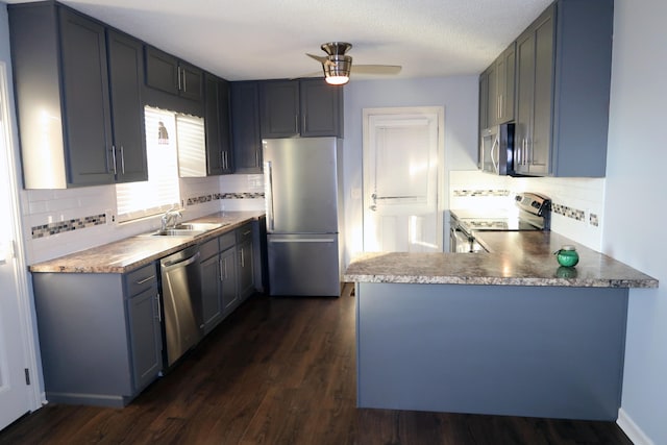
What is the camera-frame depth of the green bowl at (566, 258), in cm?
256.1
